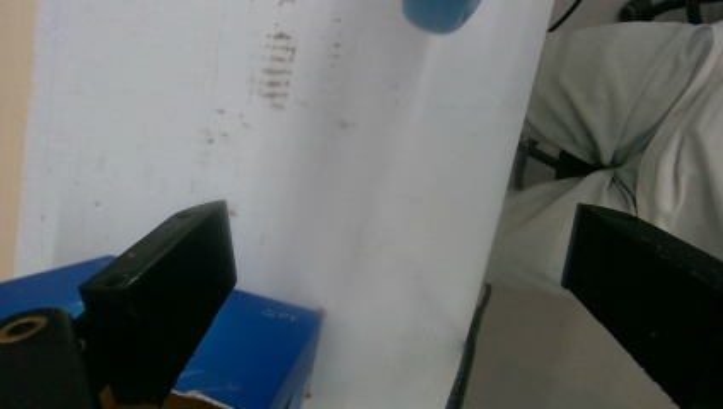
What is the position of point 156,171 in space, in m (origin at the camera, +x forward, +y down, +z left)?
(0.383, -0.035, 0.214)

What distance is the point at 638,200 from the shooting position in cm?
44.3

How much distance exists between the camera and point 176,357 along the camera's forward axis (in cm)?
7.6

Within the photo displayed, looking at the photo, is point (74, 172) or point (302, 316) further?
point (74, 172)

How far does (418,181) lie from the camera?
354mm

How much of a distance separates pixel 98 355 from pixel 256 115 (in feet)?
1.07

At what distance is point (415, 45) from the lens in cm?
34.2

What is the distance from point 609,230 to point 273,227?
12.84 inches

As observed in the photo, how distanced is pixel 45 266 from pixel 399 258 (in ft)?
1.29

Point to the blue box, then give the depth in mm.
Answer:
[248, 339], 303 mm

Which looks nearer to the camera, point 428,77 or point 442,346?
point 428,77

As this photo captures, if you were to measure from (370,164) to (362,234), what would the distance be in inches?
2.71

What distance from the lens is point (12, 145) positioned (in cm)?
40.2

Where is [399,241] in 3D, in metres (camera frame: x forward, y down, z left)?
(0.361, 0.035, -0.037)

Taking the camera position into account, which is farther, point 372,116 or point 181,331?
point 372,116

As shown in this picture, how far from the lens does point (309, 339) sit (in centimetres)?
33.0

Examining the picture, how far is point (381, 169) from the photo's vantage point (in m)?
0.36

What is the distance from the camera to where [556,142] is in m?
0.51
